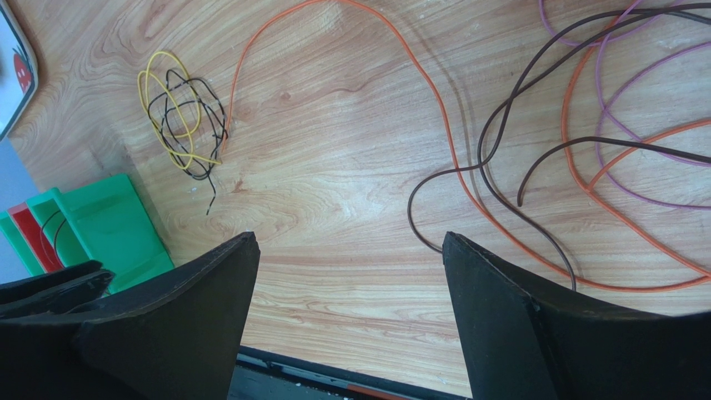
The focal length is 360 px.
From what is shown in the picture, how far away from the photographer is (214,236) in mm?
390

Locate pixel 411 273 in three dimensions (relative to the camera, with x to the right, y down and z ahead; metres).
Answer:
(0.044, 0.054, 0.260)

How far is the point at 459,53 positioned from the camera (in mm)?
185

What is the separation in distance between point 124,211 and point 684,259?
0.508 meters

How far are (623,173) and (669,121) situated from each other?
0.090 feet

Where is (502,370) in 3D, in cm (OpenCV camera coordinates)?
(3.8, 4.3, 8.9)

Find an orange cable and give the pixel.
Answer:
[451, 146]

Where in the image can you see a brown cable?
[480,146]

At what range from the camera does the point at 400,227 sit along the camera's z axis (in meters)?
0.249

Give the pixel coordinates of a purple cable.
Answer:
(606, 110)

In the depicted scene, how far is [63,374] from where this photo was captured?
0.178ft

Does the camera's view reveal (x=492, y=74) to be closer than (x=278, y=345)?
Yes

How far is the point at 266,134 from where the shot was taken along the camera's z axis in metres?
0.284

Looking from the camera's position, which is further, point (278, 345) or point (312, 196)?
point (278, 345)

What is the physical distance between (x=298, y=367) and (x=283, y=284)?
0.120 m

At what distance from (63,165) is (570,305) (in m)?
0.698

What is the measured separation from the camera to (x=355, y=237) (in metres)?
0.276

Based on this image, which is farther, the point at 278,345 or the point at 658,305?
the point at 278,345

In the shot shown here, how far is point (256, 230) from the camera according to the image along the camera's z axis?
342 millimetres

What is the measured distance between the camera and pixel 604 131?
0.164 meters
